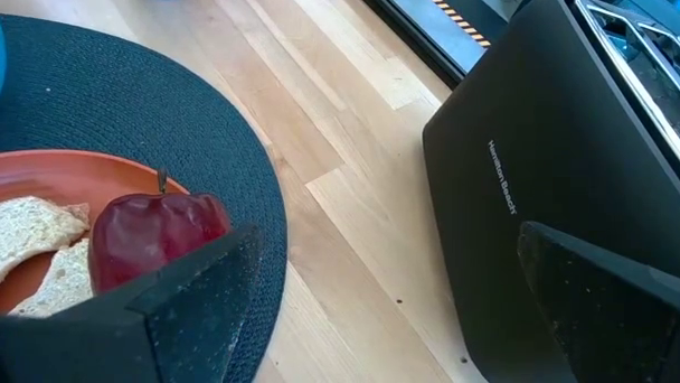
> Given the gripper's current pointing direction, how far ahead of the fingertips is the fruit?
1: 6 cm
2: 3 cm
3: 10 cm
1: 6 cm
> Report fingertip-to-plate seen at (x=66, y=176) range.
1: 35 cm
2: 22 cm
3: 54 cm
2: 22 cm
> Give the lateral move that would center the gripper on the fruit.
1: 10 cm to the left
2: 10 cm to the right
1: 10 cm to the left
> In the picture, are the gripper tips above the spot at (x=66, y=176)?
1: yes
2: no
2: no
